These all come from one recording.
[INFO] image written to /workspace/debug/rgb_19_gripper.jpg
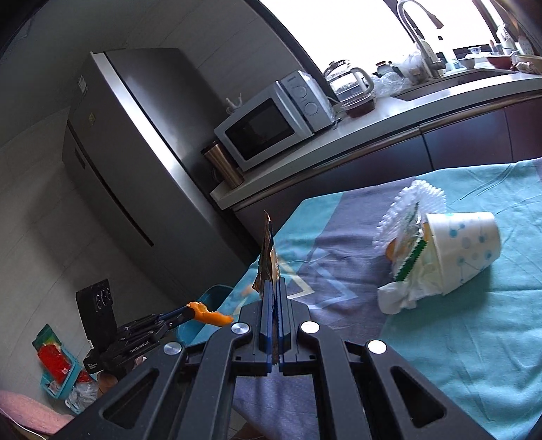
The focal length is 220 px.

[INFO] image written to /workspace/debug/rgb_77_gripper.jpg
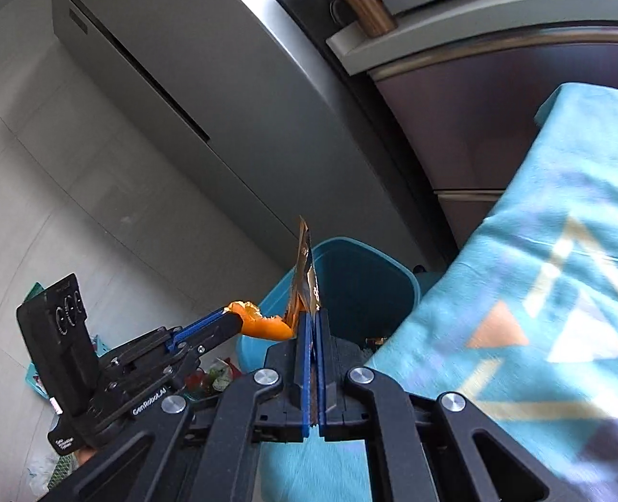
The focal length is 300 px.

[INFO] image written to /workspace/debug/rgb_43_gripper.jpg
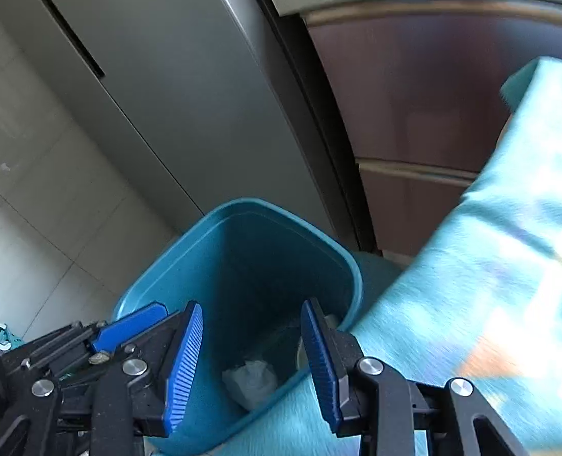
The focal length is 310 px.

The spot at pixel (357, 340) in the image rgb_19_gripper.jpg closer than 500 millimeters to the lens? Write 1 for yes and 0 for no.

1

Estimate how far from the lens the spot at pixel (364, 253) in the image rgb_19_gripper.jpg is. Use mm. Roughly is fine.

285

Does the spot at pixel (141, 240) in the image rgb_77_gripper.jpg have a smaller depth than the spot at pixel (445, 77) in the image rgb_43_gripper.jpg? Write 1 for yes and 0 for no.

0

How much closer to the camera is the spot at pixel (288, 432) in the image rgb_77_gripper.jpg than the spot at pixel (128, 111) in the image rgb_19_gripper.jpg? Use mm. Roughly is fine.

542

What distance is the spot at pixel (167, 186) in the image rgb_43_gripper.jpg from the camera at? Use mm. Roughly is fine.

1014

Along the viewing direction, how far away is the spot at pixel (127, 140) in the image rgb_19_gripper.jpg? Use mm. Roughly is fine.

675

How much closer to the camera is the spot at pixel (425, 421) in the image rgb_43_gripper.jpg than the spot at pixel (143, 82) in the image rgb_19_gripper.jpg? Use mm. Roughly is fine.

620

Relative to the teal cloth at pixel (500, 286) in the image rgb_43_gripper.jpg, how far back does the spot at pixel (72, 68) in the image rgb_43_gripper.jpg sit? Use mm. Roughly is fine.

565

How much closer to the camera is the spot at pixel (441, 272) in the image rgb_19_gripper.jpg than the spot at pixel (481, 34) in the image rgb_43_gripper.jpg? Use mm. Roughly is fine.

149

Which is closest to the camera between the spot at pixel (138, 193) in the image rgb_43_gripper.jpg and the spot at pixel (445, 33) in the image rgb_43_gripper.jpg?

spot at pixel (445, 33) in the image rgb_43_gripper.jpg

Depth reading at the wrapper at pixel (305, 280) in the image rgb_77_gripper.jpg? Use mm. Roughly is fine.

148

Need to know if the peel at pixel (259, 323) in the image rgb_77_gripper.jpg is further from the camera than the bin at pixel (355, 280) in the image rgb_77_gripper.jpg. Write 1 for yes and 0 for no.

0

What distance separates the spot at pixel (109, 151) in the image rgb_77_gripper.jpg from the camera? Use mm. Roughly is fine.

998

